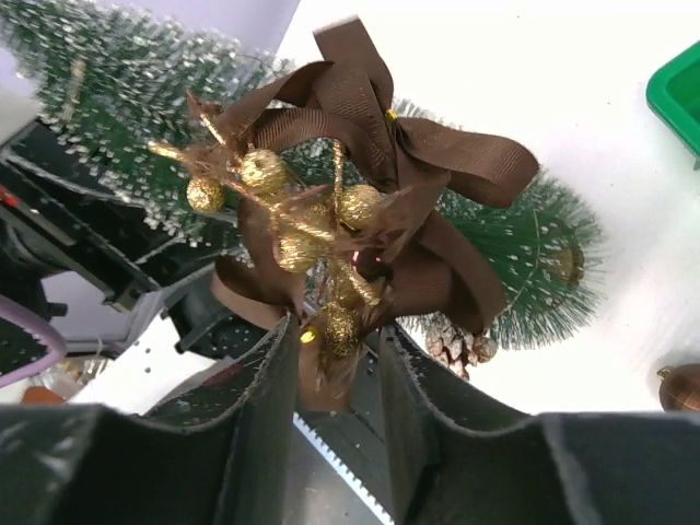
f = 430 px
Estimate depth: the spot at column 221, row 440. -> 0.06 m
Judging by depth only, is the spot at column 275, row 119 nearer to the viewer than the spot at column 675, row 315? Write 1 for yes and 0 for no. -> 1
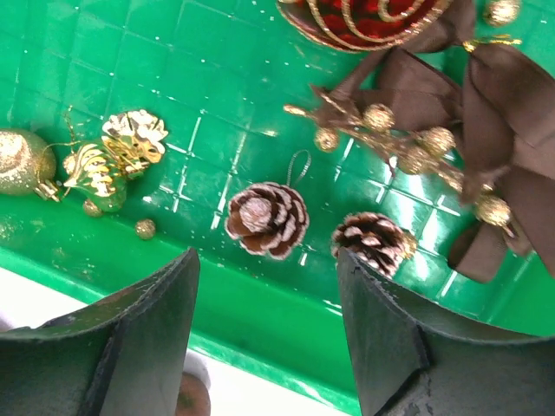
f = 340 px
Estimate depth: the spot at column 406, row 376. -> 0.07 m
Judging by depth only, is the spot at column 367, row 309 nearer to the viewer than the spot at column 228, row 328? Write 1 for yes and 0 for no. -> 1
